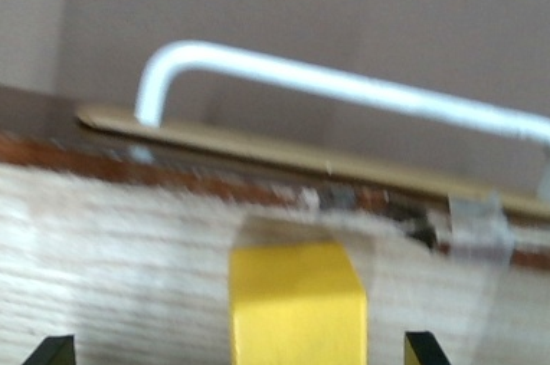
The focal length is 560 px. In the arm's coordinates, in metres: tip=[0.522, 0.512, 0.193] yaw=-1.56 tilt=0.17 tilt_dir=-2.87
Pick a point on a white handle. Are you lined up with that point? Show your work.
White handle: at (179, 56)
Spot straight below the gripper: (242, 229)
Gap right in the picture ~ -0.019 m
Gap up in the picture ~ 0.079 m
Picture right, in the arm's axes = (cos(yaw), sin(yaw)) = (cos(-1.56), sin(-1.56)) = (0.011, -1.000)
Picture up, in the arm's axes = (-sin(yaw), cos(yaw)) = (1.000, 0.011)
Move = gap right * picture right + gap up * picture up = -0.019 * (0.011, -1.000) + 0.079 * (1.000, 0.011) = (0.079, 0.020) m
Goal = tip + move = (0.522, 0.512) + (0.079, 0.020) = (0.601, 0.532) m
Distance to move = sqrt(0.079**2 + 0.020**2) = 0.081 m
Lined up (within 0.02 m)? 0.081 >= 0.02, so no
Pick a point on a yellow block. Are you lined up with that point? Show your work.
Yellow block: at (297, 296)
Spot straight below the gripper: (242, 229)
Gap right in the picture ~ 0.019 m
Gap up in the picture ~ -0.004 m
Picture right, in the arm's axes = (cos(yaw), sin(yaw)) = (cos(-1.56), sin(-1.56)) = (0.011, -1.000)
Picture up, in the arm's axes = (-sin(yaw), cos(yaw)) = (1.000, 0.011)
Move = gap right * picture right + gap up * picture up = 0.019 * (0.011, -1.000) + (-0.004) * (1.000, 0.011) = (-0.004, -0.019) m
Goal = tip + move = (0.522, 0.512) + (-0.004, -0.019) = (0.518, 0.493) m
Distance to move = sqrt((-0.004)**2 + (-0.019)**2) = 0.019 m
Lined up (within 0.02 m)? 0.019 < 0.02, so yes
